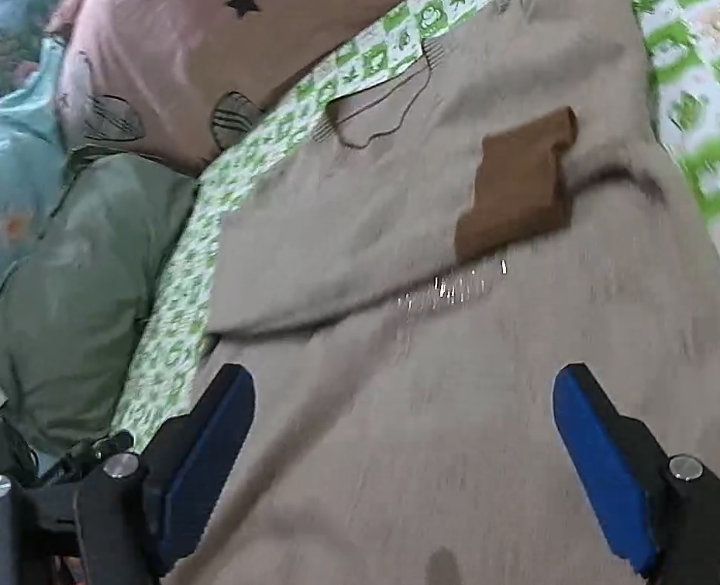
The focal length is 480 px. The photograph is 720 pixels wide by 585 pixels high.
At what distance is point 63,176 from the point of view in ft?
2.734

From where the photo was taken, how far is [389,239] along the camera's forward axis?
0.309 metres

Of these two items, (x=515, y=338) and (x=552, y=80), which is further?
(x=552, y=80)

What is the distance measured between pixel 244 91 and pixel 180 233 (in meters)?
0.276

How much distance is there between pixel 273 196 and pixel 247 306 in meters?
0.152

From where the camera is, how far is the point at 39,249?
72.8 cm

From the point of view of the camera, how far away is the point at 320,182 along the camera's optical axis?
18.38 inches

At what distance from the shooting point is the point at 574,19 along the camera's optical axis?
23.0 cm

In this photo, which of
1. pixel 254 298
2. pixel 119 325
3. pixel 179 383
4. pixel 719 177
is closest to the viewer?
pixel 719 177

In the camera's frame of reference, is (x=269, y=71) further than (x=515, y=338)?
Yes

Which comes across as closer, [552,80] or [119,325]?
[552,80]

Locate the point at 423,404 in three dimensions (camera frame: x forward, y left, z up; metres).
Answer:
(0.228, -0.030, -0.055)

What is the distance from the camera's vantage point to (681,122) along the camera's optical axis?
0.593 ft

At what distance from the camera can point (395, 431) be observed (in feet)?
0.767

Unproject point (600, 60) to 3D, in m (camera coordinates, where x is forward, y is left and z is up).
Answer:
(0.215, -0.131, 0.126)

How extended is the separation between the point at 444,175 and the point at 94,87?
716 mm

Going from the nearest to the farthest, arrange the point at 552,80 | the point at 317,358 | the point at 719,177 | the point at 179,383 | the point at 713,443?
the point at 713,443 → the point at 719,177 → the point at 552,80 → the point at 317,358 → the point at 179,383

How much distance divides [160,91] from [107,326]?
1.267 ft

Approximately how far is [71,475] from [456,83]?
1.458 feet

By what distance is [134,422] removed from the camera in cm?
61.4

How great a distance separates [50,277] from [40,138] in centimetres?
34.9

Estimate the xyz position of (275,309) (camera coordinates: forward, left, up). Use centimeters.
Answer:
(38.0, 6.8, -1.4)

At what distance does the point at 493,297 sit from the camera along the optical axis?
0.737ft
